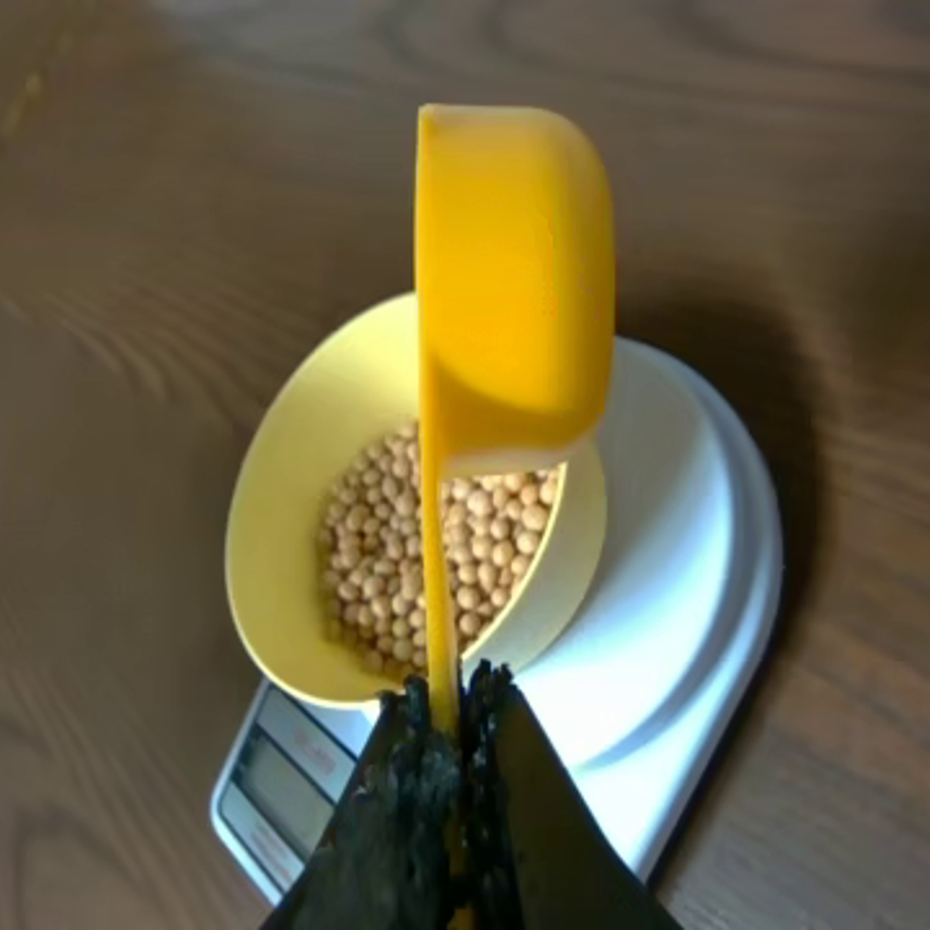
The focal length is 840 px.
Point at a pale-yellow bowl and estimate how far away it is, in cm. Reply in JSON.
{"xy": [344, 404], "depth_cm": 26.4}
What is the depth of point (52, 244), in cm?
64.7
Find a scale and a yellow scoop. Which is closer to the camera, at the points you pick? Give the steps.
Scale: pixel (636, 683), depth ≈ 21.5 cm
Yellow scoop: pixel (517, 267), depth ≈ 11.9 cm
Comparison: 11.9 < 21.5
Closer to the camera: yellow scoop
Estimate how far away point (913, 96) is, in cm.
27.0
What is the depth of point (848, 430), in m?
0.243
